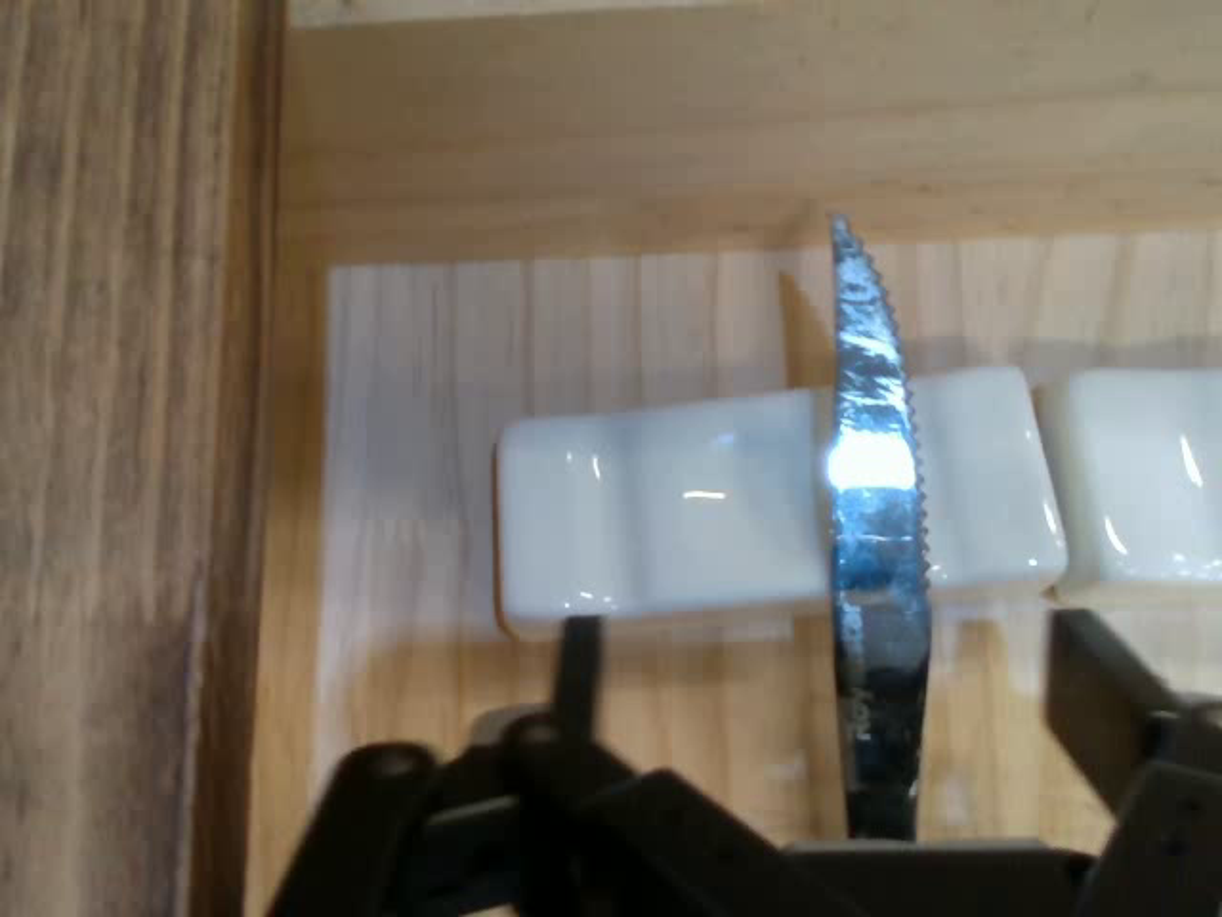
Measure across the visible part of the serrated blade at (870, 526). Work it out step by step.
Real size ≈ 1.6 cm
Endpoints: (833, 528), (923, 525)
Size in pixels = sqrt((923 - 833)^2 + (528 - 525)^2) = 90 px
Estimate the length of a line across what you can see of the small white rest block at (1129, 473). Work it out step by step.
Real size ≈ 4.4 cm
Endpoints: (1129, 371), (1129, 602)
Size in pixels = 602 - 371 = 231 px
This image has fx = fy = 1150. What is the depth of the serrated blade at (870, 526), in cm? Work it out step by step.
Distance = focal length * real size / size in pixels = 1150 * 1.6 / 90 = 20.4 cm
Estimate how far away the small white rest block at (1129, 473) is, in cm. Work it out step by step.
Distance = focal length * real size / size in pixels = 1150 * 4.4 / 231 = 21.9 cm
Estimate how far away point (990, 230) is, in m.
0.240
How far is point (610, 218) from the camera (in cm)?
23.2
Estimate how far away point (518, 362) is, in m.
0.249
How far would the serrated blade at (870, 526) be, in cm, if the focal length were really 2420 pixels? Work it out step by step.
Distance = focal length * real size / size in pixels = 2420 * 1.6 / 90 = 43.0 cm
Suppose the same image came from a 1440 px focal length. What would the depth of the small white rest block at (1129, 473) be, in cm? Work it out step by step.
Distance = focal length * real size / size in pixels = 1440 * 4.4 / 231 = 27.4 cm
